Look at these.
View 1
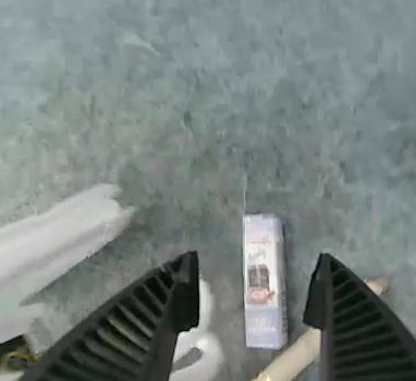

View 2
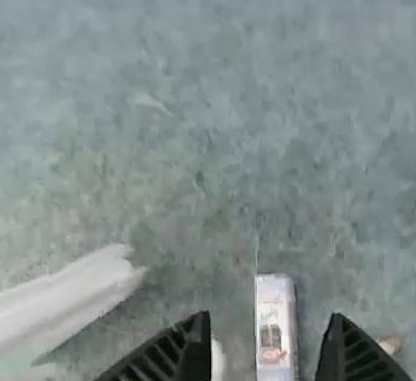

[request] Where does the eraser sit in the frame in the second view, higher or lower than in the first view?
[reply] Lower.
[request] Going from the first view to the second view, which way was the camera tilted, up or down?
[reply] Up.
